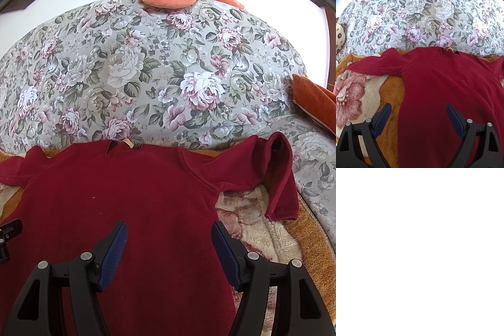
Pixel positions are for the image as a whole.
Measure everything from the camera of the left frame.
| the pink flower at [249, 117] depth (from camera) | 38.9 cm |
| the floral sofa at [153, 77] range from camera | 38.8 cm |
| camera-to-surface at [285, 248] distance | 15.9 cm |
